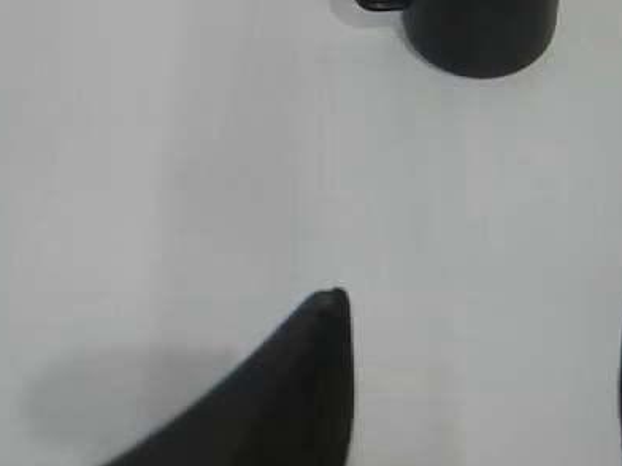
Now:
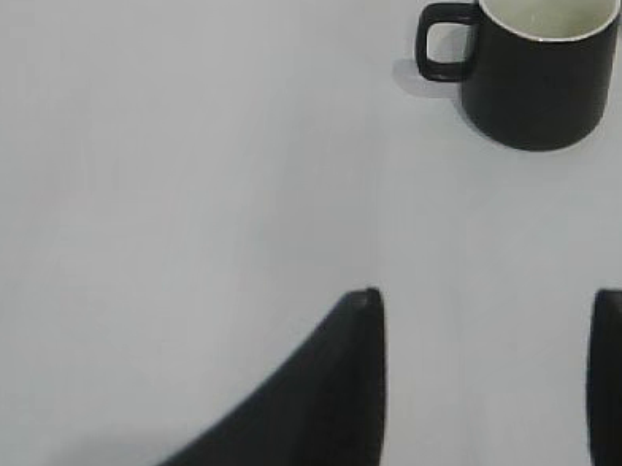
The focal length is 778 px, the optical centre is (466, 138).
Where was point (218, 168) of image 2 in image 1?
[147, 121]
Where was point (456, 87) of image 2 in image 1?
[397, 16]
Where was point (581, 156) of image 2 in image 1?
[532, 82]
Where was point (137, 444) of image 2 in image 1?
[87, 420]
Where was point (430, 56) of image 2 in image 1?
out of view
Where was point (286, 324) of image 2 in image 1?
[235, 281]
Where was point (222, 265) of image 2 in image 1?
[162, 225]
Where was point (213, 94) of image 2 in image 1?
[134, 39]
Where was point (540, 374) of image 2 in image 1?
[502, 312]
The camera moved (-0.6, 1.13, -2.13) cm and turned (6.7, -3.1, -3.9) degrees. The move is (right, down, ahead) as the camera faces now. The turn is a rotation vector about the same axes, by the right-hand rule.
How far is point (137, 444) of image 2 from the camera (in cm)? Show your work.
Same point in image 1: (87, 420)
Lens distortion: small
Without the rotation = (87, 420) rotated by (-6.7, 3.1, 3.9) degrees = (99, 493)
Parallax in y = 493 − 444 = 49 px
Pixels from centre = 493 − 138 = 355 px
Depth = (focal length × move down − pixels from centre × move ahead) / parallax = (778 × 1.13 − 355 × (-2.13)) / 49 = (879.14 − (-756.15)) / 49 = 1635.29 / 49 = 33.4 cm
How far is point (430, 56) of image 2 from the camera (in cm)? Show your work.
Same point in image 1: out of view, so can't triangulate
Depth ≈ 51.0 cm
